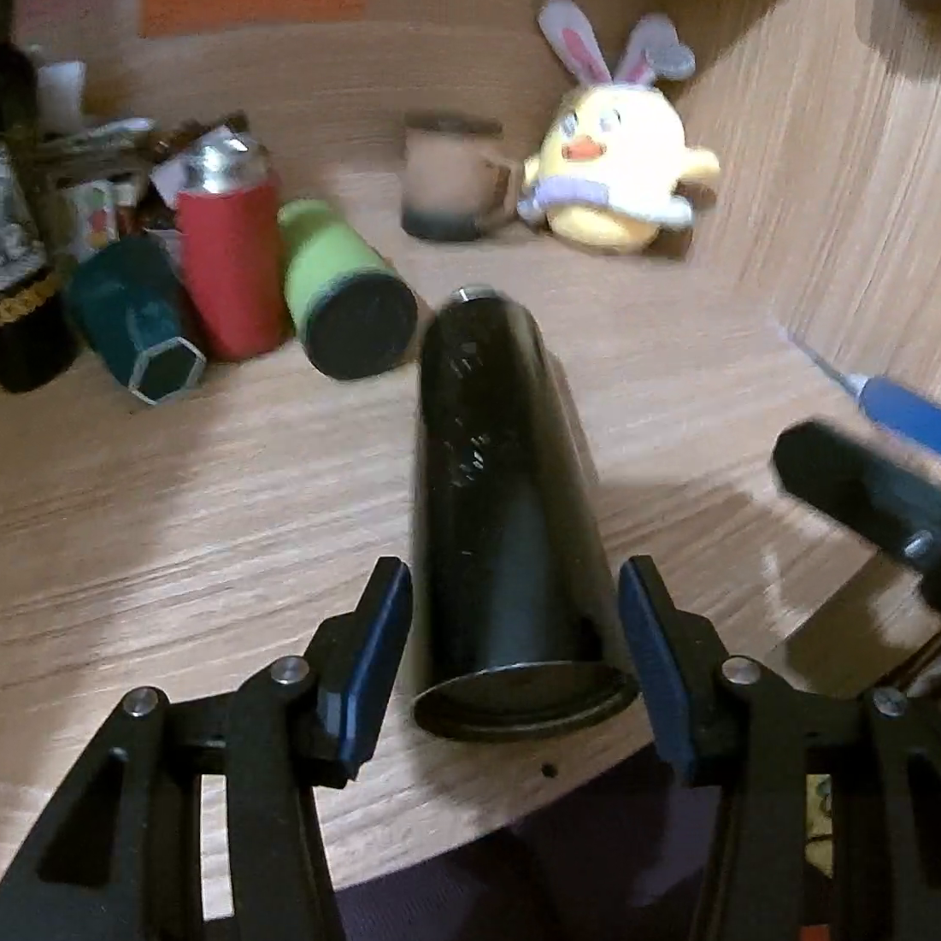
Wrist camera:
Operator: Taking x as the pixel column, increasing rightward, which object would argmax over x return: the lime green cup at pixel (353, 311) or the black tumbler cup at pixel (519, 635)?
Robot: The black tumbler cup
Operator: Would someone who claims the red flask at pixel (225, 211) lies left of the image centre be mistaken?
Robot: No
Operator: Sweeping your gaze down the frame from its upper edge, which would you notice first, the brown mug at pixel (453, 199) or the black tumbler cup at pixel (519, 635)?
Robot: The brown mug
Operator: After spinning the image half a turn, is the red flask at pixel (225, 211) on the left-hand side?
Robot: No
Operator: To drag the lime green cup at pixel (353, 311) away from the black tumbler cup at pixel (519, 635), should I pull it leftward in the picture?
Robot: Yes
